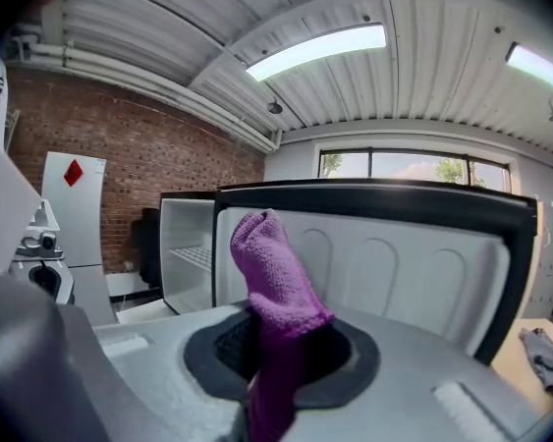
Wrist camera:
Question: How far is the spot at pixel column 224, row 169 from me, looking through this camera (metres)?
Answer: 2.194 metres

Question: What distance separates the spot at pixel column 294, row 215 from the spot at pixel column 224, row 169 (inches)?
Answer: 92.0 inches

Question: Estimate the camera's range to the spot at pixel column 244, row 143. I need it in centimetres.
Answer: 241.1 centimetres

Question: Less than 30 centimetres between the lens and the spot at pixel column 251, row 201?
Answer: Yes

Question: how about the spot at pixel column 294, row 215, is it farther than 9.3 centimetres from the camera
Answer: Yes

